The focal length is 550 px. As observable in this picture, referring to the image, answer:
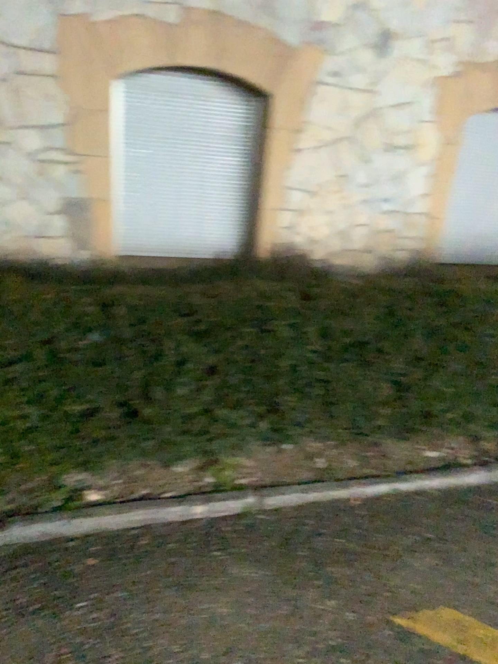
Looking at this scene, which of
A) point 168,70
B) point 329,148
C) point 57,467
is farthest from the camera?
point 329,148

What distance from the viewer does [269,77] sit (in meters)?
4.61

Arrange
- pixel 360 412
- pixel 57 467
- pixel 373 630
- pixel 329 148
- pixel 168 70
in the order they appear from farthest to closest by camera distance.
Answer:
pixel 329 148 → pixel 168 70 → pixel 360 412 → pixel 57 467 → pixel 373 630

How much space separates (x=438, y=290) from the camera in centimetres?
228

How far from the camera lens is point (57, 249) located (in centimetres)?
457

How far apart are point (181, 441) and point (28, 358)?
2.08ft

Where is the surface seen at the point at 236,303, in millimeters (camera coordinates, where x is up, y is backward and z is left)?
(76, -1951, 43)

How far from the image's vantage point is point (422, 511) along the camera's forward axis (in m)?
2.16

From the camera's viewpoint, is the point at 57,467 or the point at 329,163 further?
the point at 329,163

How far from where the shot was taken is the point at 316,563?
1.88 meters

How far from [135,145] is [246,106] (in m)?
1.03

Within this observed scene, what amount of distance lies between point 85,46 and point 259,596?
409 centimetres

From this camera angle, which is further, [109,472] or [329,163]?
[329,163]

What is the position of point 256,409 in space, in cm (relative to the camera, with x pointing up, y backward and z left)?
(-32, -205, -3)

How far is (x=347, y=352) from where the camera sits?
209 centimetres

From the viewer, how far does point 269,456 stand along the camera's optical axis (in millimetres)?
2316

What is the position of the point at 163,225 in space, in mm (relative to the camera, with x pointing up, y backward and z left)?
(874, -4840, 747)

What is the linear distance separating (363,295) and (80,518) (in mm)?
1337

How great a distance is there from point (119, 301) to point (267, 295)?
539mm

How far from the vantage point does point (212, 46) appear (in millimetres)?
4473

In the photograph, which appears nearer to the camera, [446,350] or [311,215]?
[446,350]

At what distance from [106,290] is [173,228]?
3.08 metres

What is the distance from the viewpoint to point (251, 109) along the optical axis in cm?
478
